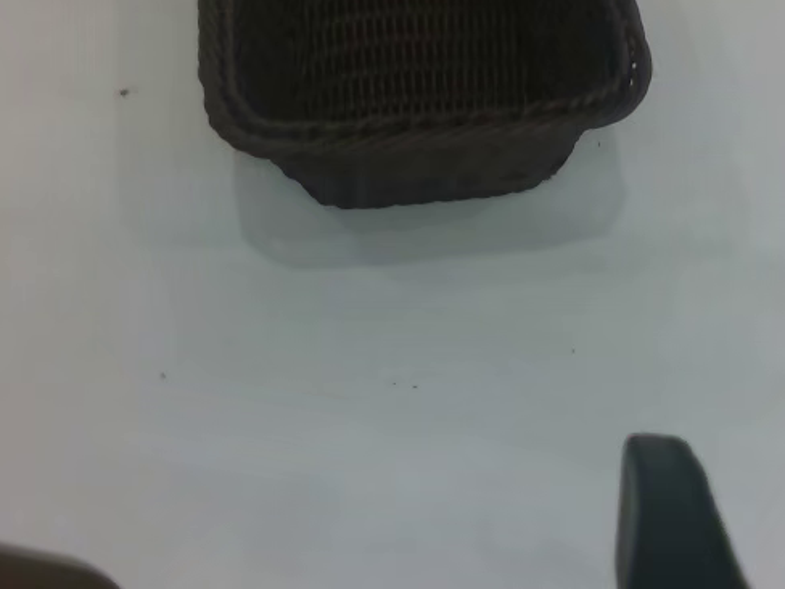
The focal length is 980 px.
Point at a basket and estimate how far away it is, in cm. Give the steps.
Location: (417, 158)
Opposite edges: (198, 38), (645, 38)
Apparent size = 645 - 198 = 447 px
Real size ≈ 19.1 cm
Distance = focal length * real size / apparent size = 980 * 19.1 / 447 = 41.9 cm
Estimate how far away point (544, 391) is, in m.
0.46
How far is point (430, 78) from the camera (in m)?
0.53
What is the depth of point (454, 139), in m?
0.40
